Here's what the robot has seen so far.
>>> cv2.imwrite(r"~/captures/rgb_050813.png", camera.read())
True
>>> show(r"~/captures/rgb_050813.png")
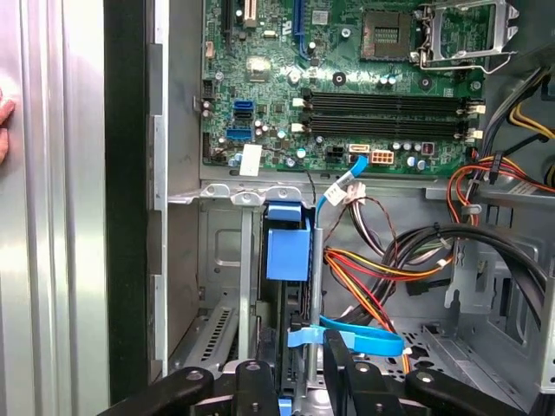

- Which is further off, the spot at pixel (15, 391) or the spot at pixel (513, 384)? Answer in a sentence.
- It would be the spot at pixel (15, 391).
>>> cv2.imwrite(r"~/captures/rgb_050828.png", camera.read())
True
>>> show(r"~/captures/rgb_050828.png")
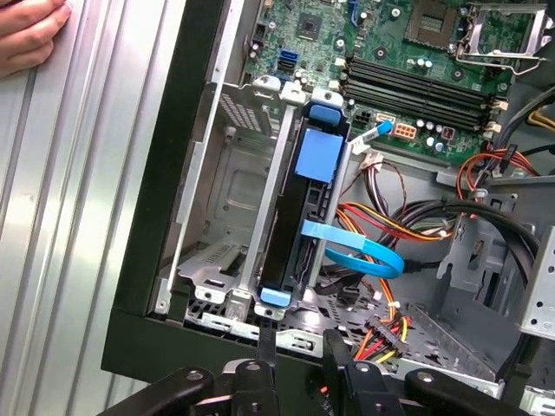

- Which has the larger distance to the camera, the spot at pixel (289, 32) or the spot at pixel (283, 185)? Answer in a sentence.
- The spot at pixel (289, 32), it's more distant.
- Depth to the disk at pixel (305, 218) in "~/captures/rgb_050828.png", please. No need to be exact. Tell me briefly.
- 8 inches from the camera.
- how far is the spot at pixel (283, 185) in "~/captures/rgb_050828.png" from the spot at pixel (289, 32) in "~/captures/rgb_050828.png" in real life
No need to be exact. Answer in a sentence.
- The distance is about 8 inches.
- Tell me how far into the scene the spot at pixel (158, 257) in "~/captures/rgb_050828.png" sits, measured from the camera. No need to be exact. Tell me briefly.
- 7 inches, roughly.
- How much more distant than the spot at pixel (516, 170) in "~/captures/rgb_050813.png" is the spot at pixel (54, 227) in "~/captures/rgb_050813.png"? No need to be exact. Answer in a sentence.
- That's about 3 inches.
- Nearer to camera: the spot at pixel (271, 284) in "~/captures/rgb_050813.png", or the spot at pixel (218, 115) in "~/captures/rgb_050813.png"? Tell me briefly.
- Closer: the spot at pixel (271, 284) in "~/captures/rgb_050813.png"
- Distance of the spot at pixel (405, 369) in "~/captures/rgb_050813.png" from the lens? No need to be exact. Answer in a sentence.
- It's roughly 9 inches from the lens.
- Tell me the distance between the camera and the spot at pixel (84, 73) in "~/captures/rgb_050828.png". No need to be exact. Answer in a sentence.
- It's 14 inches away.
